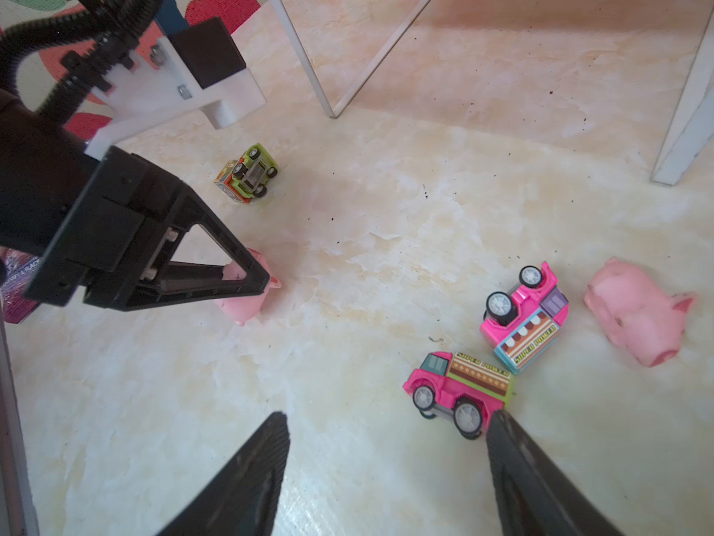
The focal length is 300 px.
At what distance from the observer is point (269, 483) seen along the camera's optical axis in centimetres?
9.1

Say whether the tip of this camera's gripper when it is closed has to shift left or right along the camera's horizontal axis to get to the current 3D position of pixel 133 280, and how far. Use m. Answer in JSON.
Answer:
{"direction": "left", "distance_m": 0.109}

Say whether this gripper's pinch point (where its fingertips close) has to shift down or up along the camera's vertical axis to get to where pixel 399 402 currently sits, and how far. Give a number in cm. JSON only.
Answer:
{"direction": "down", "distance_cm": 2.6}

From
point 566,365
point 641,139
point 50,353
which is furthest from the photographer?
point 50,353

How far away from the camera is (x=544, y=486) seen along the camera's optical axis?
67 mm

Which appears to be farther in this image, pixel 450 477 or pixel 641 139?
pixel 641 139

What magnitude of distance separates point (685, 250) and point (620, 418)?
97mm

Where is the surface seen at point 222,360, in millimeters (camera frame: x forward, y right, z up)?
(240, -100, -65)

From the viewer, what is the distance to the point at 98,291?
0.14m

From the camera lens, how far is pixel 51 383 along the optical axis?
30.3 centimetres

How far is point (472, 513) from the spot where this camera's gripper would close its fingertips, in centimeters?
9.1

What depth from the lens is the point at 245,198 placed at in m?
0.31

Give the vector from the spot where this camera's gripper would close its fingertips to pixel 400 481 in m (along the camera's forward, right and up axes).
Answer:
(0.065, 0.014, -0.058)

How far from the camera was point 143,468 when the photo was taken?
22.6cm

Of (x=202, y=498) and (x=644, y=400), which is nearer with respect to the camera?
(x=202, y=498)

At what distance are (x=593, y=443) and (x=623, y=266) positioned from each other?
0.265 feet

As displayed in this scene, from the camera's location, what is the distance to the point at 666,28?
21.3cm

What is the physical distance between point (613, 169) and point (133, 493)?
38.1 centimetres

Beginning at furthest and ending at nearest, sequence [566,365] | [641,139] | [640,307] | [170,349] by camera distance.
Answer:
[170,349] > [641,139] > [566,365] > [640,307]

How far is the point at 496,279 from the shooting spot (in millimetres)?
184

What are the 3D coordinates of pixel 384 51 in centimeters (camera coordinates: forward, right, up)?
(34.2, 3.4, 23.6)

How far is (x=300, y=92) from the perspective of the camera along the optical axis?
371 mm

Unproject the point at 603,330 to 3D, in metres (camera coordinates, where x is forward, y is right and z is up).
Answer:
(0.150, 0.133, -0.031)

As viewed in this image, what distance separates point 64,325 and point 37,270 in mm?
266

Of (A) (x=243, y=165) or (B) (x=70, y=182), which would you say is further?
(A) (x=243, y=165)

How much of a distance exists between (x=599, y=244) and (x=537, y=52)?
191 mm

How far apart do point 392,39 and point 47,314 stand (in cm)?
47.6
